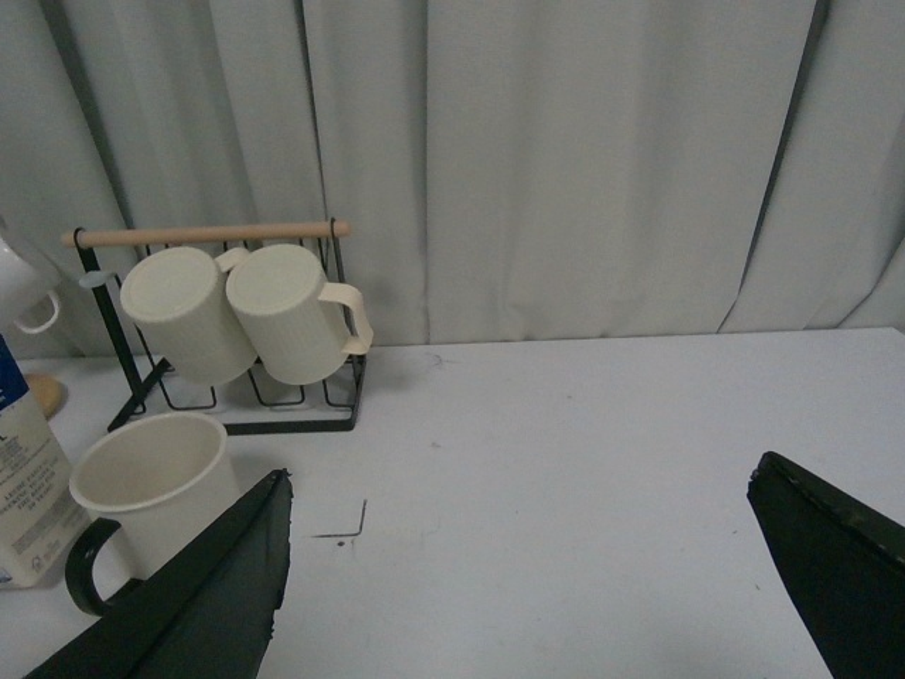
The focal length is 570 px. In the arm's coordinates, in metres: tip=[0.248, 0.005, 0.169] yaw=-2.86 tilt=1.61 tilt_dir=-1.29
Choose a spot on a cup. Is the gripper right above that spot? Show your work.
Cup: at (284, 300)
Spot straight below the gripper: below the image
Offset right in the image ≈ -0.138 m
Offset up in the image ≈ 0.307 m
Image right, in the arm's axes = (cos(yaw), sin(yaw)) = (cos(-2.86), sin(-2.86)) = (-0.961, -0.278)
Image up, in the arm's axes = (-sin(yaw), cos(yaw)) = (0.278, -0.961)
Move = offset right × image right + offset up × image up = -0.138 × (-0.961, -0.278) + 0.307 × (0.278, -0.961) = (0.218, -0.257) m
Target = tip + move = (0.248, 0.005) + (0.218, -0.257) = (0.466, -0.252) m
Distance to move = √(0.218² + (-0.257)²) = 0.337 m
Lined up (within 0.02 m)? 0.337 ≥ 0.02, so no
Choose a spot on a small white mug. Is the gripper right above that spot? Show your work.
Small white mug: at (159, 477)
Spot straight below the gripper: below the image
Offset right in the image ≈ -0.228 m
Offset up in the image ≈ 0.235 m
Image right, in the arm's axes = (cos(yaw), sin(yaw)) = (cos(-2.86), sin(-2.86)) = (-0.961, -0.278)
Image up, in the arm's axes = (-sin(yaw), cos(yaw)) = (0.278, -0.961)
Move = offset right × image right + offset up × image up = -0.228 × (-0.961, -0.278) + 0.235 × (0.278, -0.961) = (0.284, -0.162) m
Target = tip + move = (0.248, 0.005) + (0.284, -0.162) = (0.532, -0.157) m
Distance to move = √(0.284² + (-0.162)²) = 0.327 m
Lined up (within 0.02 m)? 0.327 ≥ 0.02, so no
